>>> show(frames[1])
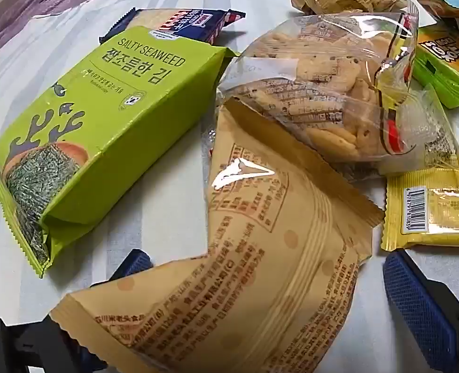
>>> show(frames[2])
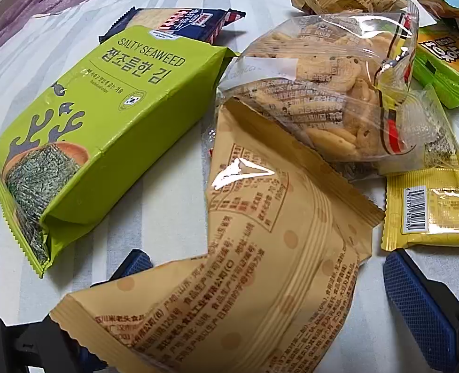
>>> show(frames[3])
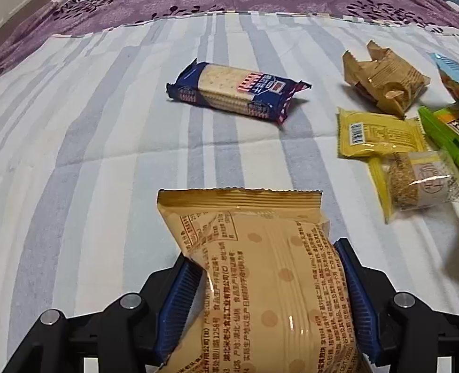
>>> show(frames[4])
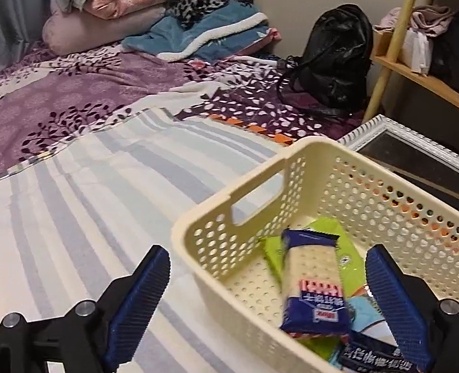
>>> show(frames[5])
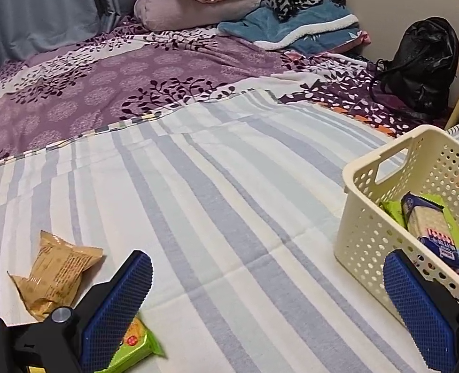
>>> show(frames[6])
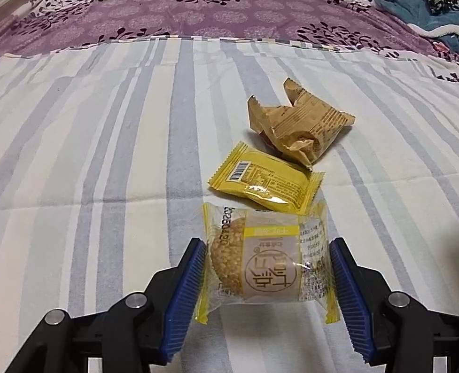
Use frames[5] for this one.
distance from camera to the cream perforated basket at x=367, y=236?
around 21.9 centimetres
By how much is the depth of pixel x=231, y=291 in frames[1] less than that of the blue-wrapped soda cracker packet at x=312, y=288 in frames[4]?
12.8 centimetres
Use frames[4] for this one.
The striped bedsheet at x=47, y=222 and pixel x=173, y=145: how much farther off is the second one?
around 14.7 centimetres
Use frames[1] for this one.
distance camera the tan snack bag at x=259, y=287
around 6.6 centimetres
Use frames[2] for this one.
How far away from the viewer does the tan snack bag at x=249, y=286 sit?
around 6.5 centimetres
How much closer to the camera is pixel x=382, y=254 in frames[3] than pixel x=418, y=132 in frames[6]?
13.3 centimetres
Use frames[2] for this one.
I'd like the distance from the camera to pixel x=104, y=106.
around 12.3 centimetres
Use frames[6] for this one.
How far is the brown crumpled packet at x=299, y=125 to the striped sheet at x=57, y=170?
around 21.3 centimetres
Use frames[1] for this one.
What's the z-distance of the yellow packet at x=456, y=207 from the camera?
around 9.3 centimetres
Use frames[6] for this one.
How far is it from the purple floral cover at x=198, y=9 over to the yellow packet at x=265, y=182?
around 72.0 centimetres
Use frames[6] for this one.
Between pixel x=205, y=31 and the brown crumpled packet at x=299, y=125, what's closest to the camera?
the brown crumpled packet at x=299, y=125
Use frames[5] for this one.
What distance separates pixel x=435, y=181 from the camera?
around 30.3 centimetres
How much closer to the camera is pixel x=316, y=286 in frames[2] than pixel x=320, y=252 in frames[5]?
21.4 centimetres
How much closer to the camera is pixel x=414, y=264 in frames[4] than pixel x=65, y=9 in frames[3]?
48.7 centimetres
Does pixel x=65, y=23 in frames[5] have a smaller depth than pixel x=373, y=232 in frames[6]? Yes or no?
no
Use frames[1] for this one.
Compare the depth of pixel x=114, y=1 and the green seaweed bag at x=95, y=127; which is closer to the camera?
the green seaweed bag at x=95, y=127
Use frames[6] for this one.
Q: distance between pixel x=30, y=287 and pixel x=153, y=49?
around 49.9 centimetres
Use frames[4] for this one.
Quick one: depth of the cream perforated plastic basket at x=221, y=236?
around 23.2 centimetres
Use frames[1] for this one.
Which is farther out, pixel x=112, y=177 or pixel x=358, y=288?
pixel x=112, y=177
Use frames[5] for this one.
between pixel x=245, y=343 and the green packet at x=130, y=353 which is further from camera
pixel x=245, y=343
